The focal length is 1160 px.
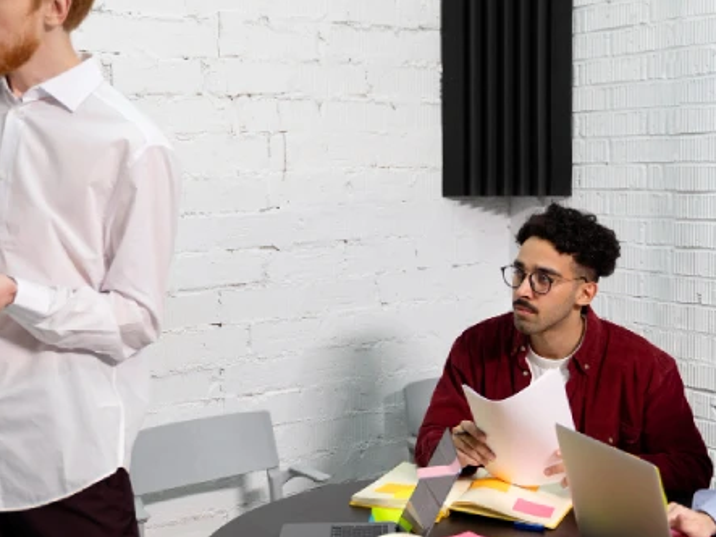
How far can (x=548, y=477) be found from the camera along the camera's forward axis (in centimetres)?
211

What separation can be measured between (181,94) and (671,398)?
4.87ft

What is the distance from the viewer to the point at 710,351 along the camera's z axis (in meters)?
3.27

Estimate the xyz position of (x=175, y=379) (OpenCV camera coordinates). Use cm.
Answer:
(-49, 30, 313)

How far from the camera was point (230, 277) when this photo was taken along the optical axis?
3.21 meters

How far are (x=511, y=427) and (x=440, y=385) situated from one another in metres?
0.59

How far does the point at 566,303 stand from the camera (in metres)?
2.51

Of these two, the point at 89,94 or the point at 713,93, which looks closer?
the point at 89,94

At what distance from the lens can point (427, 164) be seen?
3614mm

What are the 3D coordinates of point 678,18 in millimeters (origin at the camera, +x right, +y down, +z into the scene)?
(897, -699, 3257)

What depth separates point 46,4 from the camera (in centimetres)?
196

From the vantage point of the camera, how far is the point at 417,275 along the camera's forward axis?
3.61 metres

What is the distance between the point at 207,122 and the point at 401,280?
0.82 metres

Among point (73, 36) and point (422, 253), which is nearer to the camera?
point (73, 36)

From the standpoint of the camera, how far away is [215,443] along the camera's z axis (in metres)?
3.06

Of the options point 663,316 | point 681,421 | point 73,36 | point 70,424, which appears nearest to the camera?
point 70,424

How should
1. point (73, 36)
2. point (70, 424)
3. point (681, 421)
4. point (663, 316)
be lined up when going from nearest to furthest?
point (70, 424)
point (681, 421)
point (73, 36)
point (663, 316)

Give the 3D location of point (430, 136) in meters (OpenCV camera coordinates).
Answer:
(0.23, -0.41, 3.61)

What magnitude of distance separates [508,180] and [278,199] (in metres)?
0.75

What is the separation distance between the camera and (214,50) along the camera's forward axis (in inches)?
123

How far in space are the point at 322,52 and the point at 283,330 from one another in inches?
31.6

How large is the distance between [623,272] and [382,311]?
740 mm

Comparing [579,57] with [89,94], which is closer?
[89,94]
